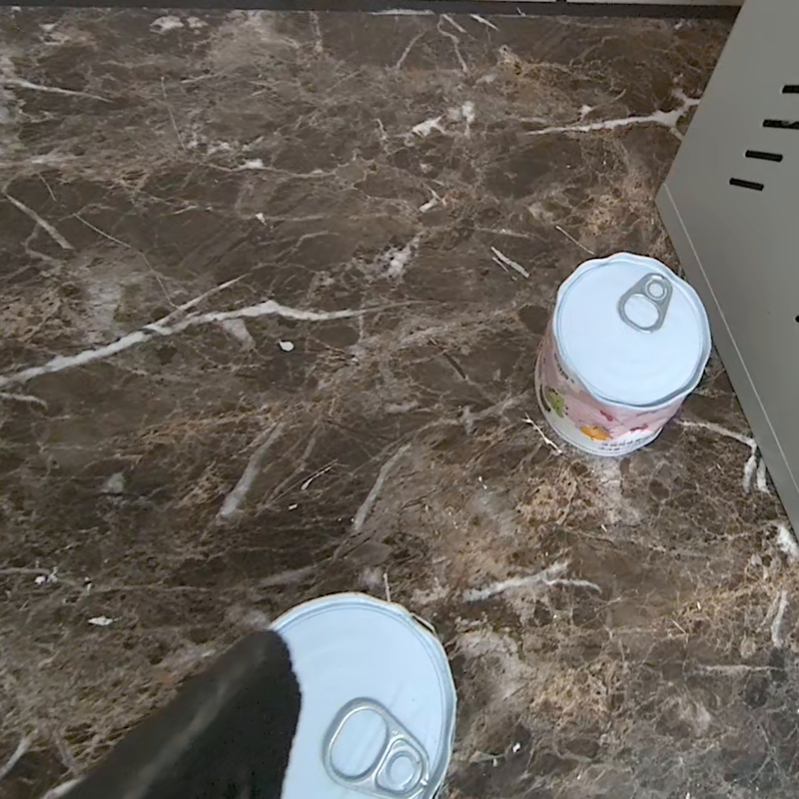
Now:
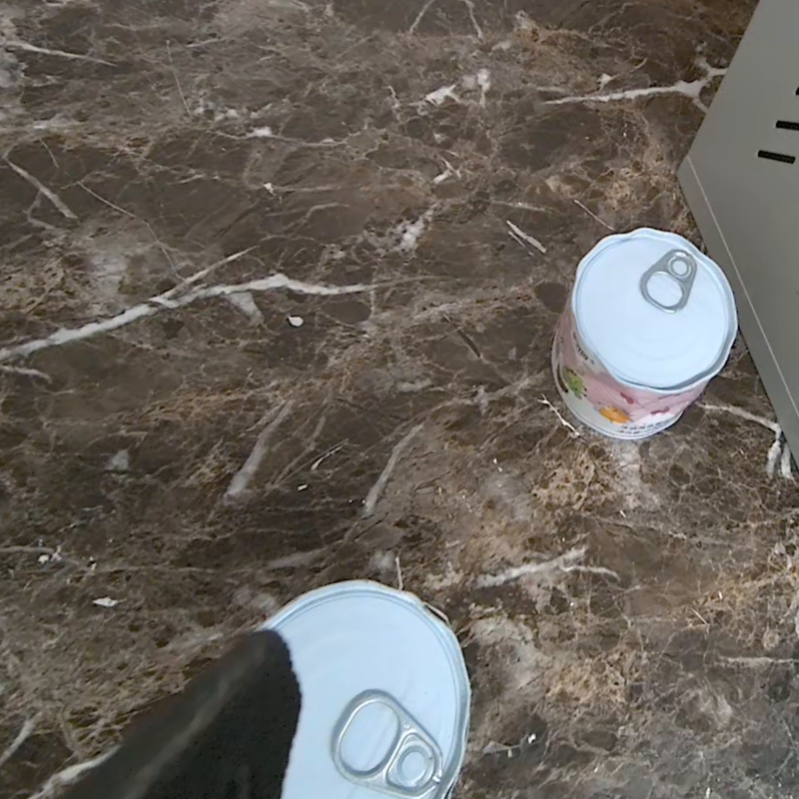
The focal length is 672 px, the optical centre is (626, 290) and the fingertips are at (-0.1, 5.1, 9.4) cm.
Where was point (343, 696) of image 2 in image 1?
[334, 703]
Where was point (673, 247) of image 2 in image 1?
[649, 270]
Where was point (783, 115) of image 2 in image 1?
[752, 145]
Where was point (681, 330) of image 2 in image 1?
[658, 349]
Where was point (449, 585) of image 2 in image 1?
[436, 600]
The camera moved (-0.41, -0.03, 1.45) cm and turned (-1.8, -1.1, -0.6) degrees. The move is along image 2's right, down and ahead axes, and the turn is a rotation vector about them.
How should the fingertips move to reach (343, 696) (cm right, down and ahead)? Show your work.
Match in image 1: (334, 703)
Lens distortion: small
Corrected for the turn = (334, 703) rotated by (1.8, 1.1, 0.6) degrees = (350, 668)
Parallax in y = 668 - 696 = -28 px
Pixels from centre = 668 - 290 = 378 px
Depth = (focal length × move down - pixels from centre × move ahead) / parallax = (672 × (-0.03) - 378 × 1.45) / (-28) = (-20.16 - 548.1) / (-28) = -568.26 / (-28) = 20.3 cm
Right of the camera ≈ -8.6 cm
Down from the camera ≈ 11.5 cm
Offset = (right, down, depth) - fingertips = (-8.6, 11.5, 20.3) - (-0.1, 5.1, 9.4) = (-8.5, 6.4, 10.9) cm
Would closing now pinch that exact spot? no
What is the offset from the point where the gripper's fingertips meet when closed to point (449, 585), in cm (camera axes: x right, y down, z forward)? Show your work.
Match in image 1: (436, 600)
Lens distortion: small, but non-square pixels can throw off triangulation
Estimated depth ≈ 28.0 cm
Right of the camera ≈ -7.4 cm
Down from the camera ≈ 11.5 cm
Offset = (right, down, depth) - fingertips = (-7.4, 11.5, 28.0) - (-0.1, 5.1, 9.4) = (-7.3, 6.4, 18.6) cm
Would closing now pinch that exact spot? no
